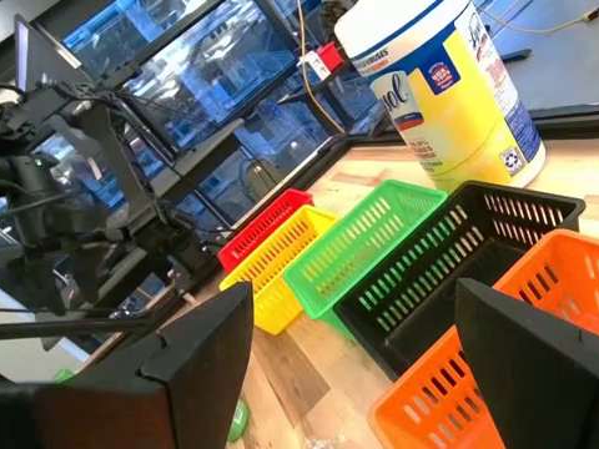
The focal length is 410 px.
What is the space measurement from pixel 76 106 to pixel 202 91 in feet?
9.19

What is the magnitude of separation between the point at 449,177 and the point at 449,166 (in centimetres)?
1.3

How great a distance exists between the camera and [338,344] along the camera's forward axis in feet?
1.21

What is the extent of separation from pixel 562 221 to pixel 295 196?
401 millimetres

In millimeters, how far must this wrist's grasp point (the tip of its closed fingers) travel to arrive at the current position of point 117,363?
63

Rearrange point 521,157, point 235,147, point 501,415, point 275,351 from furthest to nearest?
point 235,147, point 275,351, point 521,157, point 501,415

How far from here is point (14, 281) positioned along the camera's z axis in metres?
0.49

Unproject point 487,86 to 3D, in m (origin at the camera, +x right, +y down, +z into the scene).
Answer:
(0.154, -0.113, 0.322)

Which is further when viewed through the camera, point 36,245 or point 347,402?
point 36,245

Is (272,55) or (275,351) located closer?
(275,351)

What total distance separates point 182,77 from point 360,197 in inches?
122.77

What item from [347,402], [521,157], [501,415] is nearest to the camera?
[501,415]

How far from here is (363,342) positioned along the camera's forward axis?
0.901 feet

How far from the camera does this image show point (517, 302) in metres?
0.09

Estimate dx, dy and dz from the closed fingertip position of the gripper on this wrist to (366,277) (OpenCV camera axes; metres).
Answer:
(0.036, 0.023, 0.209)

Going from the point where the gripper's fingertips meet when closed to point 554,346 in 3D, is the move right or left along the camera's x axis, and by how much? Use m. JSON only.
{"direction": "right", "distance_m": 0.026}

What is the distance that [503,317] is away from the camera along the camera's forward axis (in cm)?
8.0

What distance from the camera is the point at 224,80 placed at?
132.96 inches

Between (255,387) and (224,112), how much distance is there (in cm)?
326.7

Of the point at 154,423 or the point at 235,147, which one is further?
the point at 235,147

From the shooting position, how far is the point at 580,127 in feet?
1.16

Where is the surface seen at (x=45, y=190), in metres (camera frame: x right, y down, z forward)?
(-0.320, -0.043, 0.527)

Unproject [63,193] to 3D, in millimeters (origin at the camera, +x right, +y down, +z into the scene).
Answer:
(-300, -39, 529)

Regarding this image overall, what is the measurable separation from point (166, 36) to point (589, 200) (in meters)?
3.42

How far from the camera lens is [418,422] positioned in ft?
0.71

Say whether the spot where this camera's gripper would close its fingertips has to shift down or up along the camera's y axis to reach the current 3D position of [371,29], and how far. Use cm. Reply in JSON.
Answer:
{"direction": "up", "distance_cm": 17.2}

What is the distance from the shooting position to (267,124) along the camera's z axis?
3.43 meters
